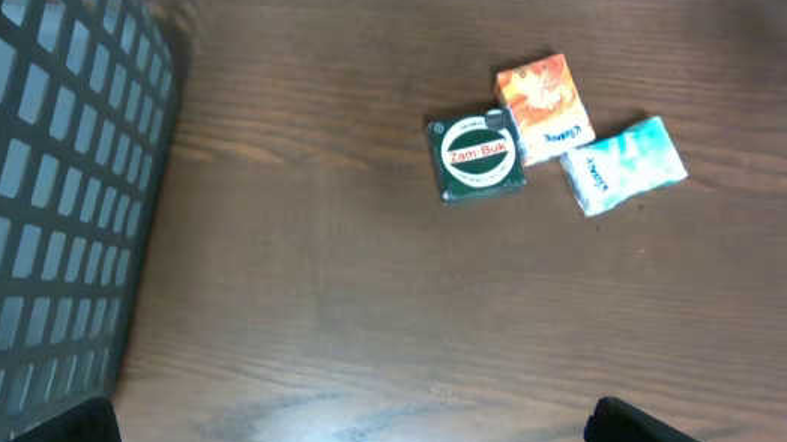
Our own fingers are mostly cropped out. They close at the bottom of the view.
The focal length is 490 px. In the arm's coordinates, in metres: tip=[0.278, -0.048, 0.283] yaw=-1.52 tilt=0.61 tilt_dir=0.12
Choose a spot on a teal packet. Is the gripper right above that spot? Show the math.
Teal packet: at (630, 163)
Going straight down, the gripper lands at: (363, 351)
Offset right in the image ≈ 0.194 m
Offset up in the image ≈ 0.139 m
Image right, in the arm's axes = (cos(yaw), sin(yaw)) = (cos(-1.52), sin(-1.52)) = (0.051, -0.999)
Image up, in the arm's axes = (-sin(yaw), cos(yaw)) = (0.999, 0.051)
Move = offset right × image right + offset up × image up = 0.194 × (0.051, -0.999) + 0.139 × (0.999, 0.051) = (0.149, -0.187) m
Target = tip + move = (0.278, -0.048) + (0.149, -0.187) = (0.427, -0.235) m
Length of the move = √(0.149² + (-0.187)²) = 0.239 m
Lined up (within 0.02 m)? 0.239 ≥ 0.02, so no
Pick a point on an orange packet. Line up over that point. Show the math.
Orange packet: at (535, 87)
Going straight down, the gripper lands at: (363, 351)
Offset right in the image ≈ 0.130 m
Offset up in the image ≈ 0.201 m
Image right, in the arm's axes = (cos(yaw), sin(yaw)) = (cos(-1.52), sin(-1.52)) = (0.051, -0.999)
Image up, in the arm's axes = (-sin(yaw), cos(yaw)) = (0.999, 0.051)
Move = offset right × image right + offset up × image up = 0.130 × (0.051, -0.999) + 0.201 × (0.999, 0.051) = (0.207, -0.120) m
Target = tip + move = (0.278, -0.048) + (0.207, -0.120) = (0.485, -0.168) m
Length of the move = √(0.207² + (-0.120)²) = 0.239 m
Lined up already (within 0.02 m)? 0.239 ≥ 0.02, so no
